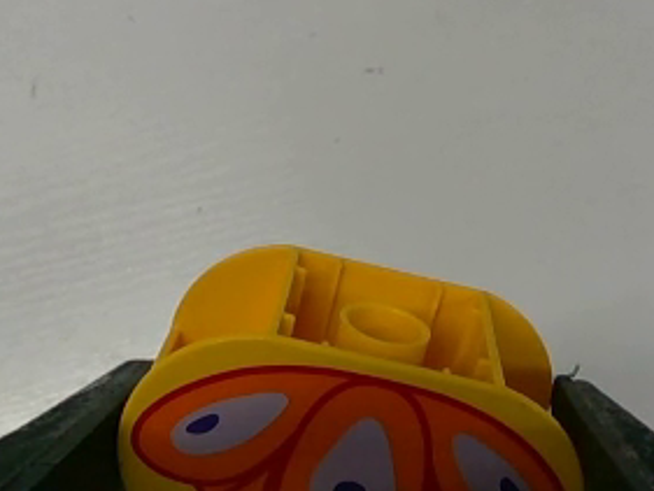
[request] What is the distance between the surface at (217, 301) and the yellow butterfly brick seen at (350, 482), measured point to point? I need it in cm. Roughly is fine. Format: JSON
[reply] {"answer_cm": 3}
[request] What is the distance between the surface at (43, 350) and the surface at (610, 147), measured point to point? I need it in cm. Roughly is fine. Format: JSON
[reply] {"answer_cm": 25}
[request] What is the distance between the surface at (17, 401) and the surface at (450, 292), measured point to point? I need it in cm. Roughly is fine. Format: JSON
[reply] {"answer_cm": 27}
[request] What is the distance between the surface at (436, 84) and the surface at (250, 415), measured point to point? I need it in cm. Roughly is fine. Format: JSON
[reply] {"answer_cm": 29}
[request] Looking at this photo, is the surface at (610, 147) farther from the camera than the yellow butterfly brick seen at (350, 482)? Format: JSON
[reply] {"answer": true}
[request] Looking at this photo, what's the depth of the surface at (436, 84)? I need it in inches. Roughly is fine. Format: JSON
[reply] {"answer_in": 15}
